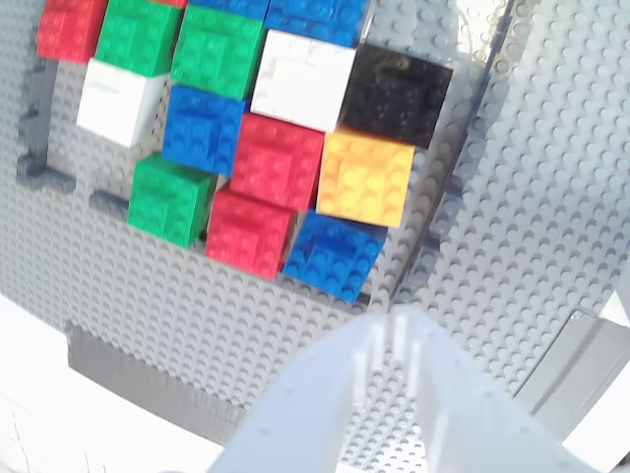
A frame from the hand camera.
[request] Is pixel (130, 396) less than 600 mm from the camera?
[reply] Yes
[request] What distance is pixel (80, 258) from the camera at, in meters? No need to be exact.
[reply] About 0.26 m
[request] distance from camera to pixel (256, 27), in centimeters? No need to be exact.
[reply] About 18 cm
